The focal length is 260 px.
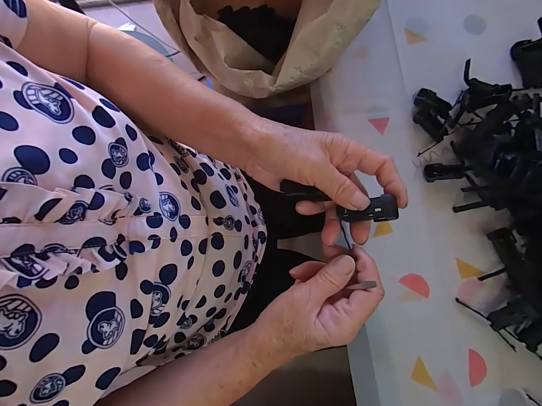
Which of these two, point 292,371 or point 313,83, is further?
point 292,371

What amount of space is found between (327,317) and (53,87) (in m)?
0.277

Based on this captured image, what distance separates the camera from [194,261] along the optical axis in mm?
271

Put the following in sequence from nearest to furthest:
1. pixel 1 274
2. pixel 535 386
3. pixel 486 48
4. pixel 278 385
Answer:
pixel 1 274, pixel 535 386, pixel 486 48, pixel 278 385

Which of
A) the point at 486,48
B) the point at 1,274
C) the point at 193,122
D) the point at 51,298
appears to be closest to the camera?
the point at 1,274

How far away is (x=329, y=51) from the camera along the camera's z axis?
1.035ft

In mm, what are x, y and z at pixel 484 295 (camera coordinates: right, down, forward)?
(258, 111, 313)

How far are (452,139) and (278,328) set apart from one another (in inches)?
12.51

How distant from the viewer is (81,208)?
7.31 inches

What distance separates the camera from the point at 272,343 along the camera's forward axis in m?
0.216

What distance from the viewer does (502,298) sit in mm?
314

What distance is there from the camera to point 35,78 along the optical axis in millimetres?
187

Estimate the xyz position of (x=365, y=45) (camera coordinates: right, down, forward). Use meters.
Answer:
(0.127, -0.214, 0.351)

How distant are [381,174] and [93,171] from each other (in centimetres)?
23.2

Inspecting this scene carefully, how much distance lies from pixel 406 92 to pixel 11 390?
47.0 centimetres

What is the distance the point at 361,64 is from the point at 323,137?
0.204m

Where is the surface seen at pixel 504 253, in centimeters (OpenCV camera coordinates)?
(28.0, 6.1, 31.1)

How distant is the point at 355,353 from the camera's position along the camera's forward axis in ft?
1.009

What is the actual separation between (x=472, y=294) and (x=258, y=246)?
0.274 m

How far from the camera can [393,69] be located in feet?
1.154

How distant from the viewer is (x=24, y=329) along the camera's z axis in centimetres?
15.2

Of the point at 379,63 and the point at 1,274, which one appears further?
the point at 379,63

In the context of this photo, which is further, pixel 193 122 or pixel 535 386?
pixel 535 386
